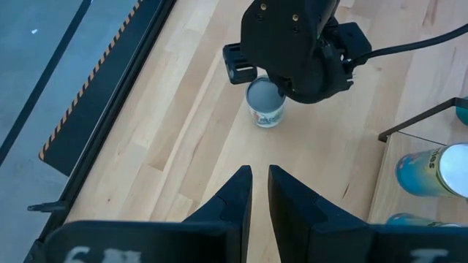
Direction to move the gripper sideways, toward the black frame bar at pixel <455, 101>: right.
In this photo, the way the small grey-topped can at pixel <265, 101> must go, left or right, to reach the black frame bar at pixel <455, 101> is right.
